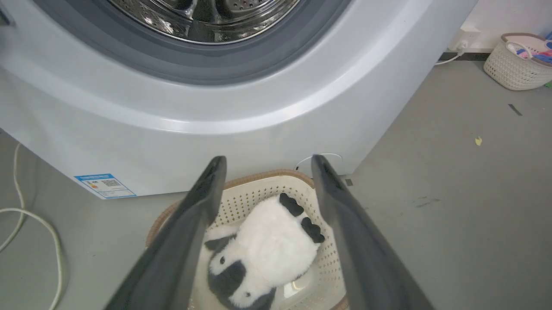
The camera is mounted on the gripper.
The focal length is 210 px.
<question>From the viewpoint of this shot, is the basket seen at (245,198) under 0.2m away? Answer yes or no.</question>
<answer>No</answer>
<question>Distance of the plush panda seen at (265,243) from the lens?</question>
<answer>About 0.349m.</answer>
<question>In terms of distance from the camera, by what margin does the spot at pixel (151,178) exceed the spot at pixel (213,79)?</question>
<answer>The spot at pixel (151,178) sits 0.141m further back.</answer>
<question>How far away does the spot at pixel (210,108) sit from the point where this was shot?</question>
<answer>It's 0.321m away.</answer>
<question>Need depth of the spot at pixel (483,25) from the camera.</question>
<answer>Roughly 0.827m.</answer>
